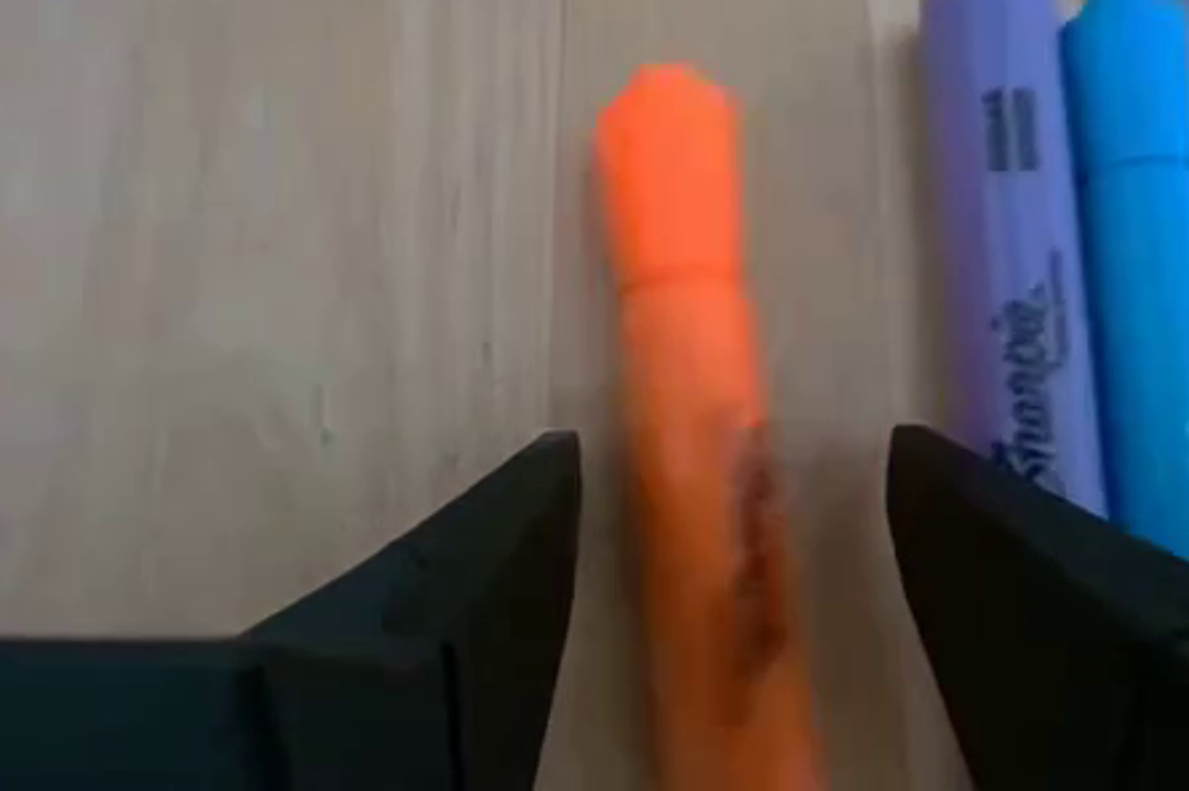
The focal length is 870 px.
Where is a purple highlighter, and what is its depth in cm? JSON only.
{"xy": [1000, 231], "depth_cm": 10.6}
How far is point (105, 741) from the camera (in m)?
0.037
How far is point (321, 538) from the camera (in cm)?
10.4
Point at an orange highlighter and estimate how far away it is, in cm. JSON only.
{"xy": [693, 444], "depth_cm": 10.0}
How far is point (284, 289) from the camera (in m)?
0.109
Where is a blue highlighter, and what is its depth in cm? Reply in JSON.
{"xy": [1152, 268], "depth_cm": 10.7}
